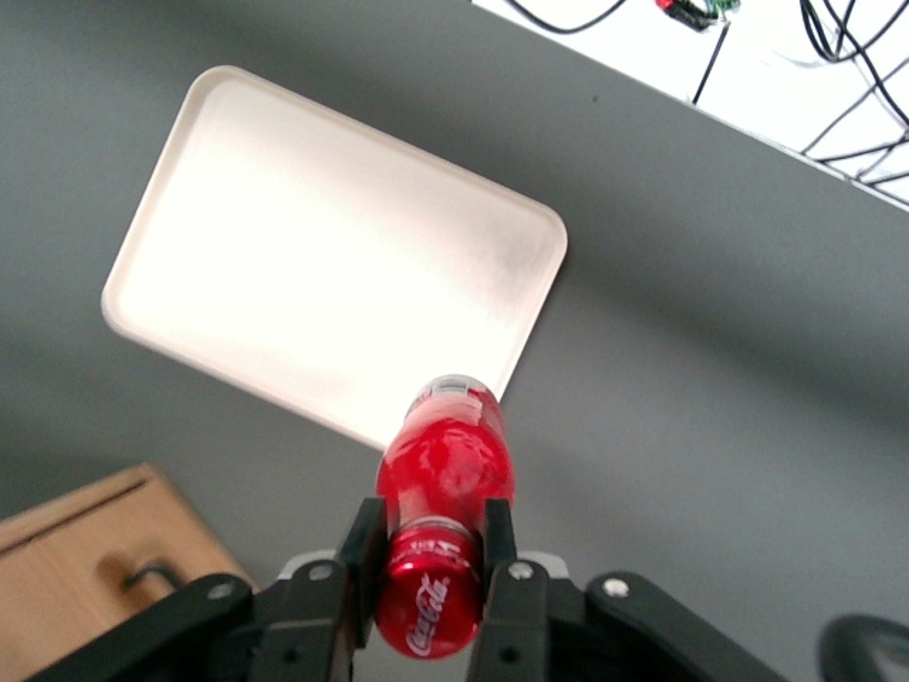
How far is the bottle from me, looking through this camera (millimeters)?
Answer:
161
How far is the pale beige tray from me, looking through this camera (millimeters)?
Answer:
504
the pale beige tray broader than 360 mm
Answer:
No
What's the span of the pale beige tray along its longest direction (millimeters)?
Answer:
375
